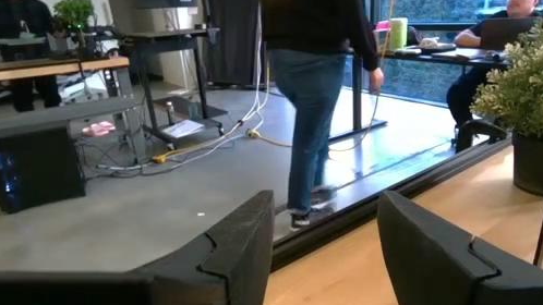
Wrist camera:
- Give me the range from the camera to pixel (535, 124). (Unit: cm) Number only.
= 41.5
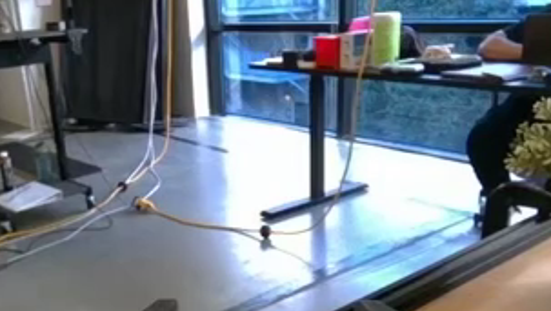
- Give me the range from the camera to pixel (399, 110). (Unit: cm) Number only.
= 385.5
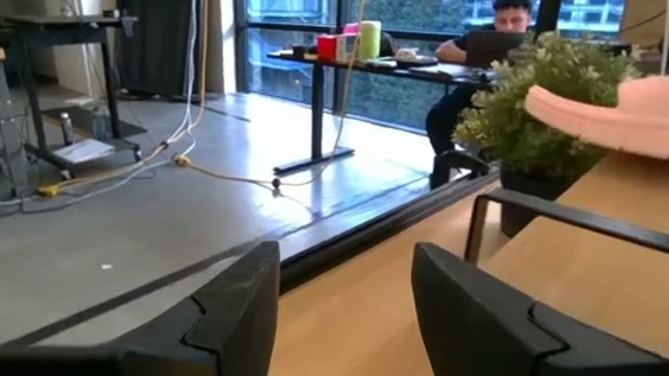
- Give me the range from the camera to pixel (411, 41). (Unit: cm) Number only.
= 357.0
